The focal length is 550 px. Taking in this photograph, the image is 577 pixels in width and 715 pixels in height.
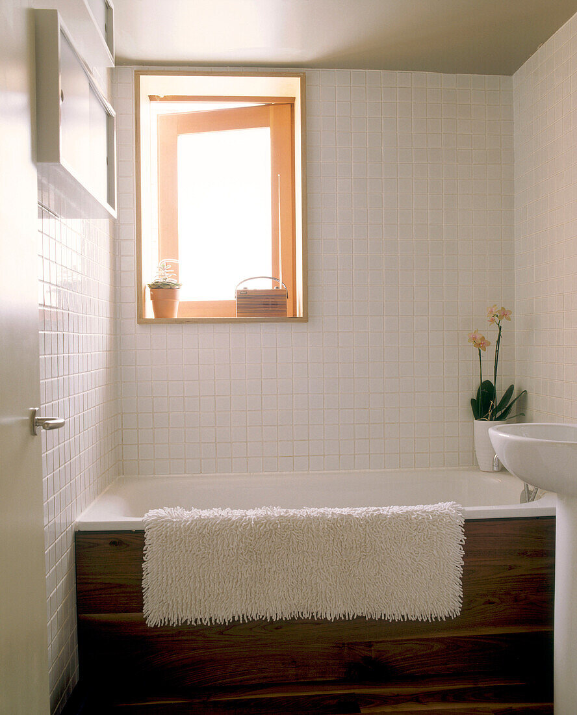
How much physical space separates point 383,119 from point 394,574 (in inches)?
76.4

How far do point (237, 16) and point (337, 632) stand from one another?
2206 millimetres

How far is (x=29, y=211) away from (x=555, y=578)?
1.70m

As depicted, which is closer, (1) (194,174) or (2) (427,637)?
(2) (427,637)

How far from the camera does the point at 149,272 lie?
2.63 metres

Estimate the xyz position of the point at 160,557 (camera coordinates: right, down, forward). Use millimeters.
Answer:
(-403, 628, 1739)

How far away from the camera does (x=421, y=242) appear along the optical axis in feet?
8.41

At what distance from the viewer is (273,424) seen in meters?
2.53

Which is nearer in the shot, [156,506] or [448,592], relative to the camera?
[448,592]

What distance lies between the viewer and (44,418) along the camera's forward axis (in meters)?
1.16

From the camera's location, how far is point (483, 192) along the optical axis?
2.58 metres

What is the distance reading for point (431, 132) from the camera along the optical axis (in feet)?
8.38

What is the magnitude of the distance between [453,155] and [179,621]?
224cm

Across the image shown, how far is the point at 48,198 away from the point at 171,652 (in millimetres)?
1418

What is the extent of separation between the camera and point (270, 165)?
109 inches

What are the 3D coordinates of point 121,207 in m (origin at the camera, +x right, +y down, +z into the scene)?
(-0.74, -0.67, 2.46)

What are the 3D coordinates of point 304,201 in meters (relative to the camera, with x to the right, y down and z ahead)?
(0.07, -0.70, 2.49)

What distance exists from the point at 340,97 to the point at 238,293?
1000 millimetres

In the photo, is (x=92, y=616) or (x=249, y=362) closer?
(x=92, y=616)

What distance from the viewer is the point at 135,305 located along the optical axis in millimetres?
2480

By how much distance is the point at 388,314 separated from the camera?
256cm
